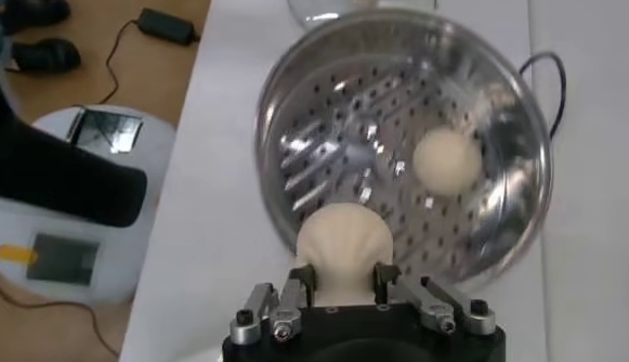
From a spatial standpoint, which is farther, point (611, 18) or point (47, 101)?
point (47, 101)

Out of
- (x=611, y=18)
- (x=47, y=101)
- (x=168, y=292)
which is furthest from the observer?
(x=47, y=101)

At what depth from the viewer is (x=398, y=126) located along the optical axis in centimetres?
40.2

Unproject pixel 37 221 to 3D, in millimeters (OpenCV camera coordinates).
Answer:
(-751, 111, 992)

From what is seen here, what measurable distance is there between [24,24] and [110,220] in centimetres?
100.5

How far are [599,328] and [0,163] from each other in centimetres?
105.0

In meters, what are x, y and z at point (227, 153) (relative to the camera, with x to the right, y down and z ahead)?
(-0.133, -0.042, 0.560)

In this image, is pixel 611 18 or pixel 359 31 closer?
pixel 359 31

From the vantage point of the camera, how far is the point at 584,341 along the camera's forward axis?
48.2 centimetres

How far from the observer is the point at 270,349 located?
13.6 centimetres

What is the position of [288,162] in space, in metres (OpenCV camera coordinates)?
(-0.027, -0.020, 0.385)

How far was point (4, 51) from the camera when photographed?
1.372 m

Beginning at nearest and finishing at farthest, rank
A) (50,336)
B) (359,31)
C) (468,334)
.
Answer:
1. (468,334)
2. (359,31)
3. (50,336)

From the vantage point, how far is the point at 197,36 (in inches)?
58.75

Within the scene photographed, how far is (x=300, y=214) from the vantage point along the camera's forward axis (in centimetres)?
37.3

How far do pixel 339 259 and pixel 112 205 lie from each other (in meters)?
0.934

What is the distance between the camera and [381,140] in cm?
40.0

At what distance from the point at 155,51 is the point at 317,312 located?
1.564 m

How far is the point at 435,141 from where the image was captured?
377 millimetres

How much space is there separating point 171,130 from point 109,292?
0.493 metres

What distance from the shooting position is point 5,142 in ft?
2.275

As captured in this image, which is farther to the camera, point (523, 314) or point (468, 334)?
point (523, 314)

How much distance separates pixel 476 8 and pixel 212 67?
48.7 cm
